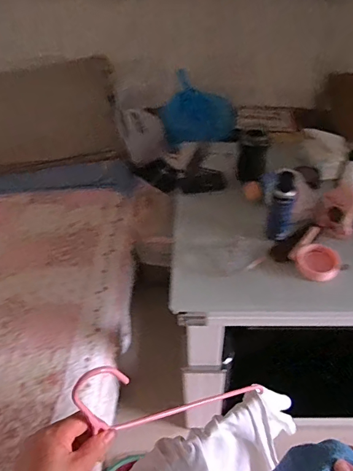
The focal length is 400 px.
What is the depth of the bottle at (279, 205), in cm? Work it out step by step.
Opposite edges: (285, 169), (277, 242)
True size: about 15.3 cm
Size in the image = sqrt((285 - 277)^2 + (242 - 169)^2) = 73 px
Distance from the camera = focal length * true size / size in the image = 400 * 15.3 / 73 = 83.8 cm
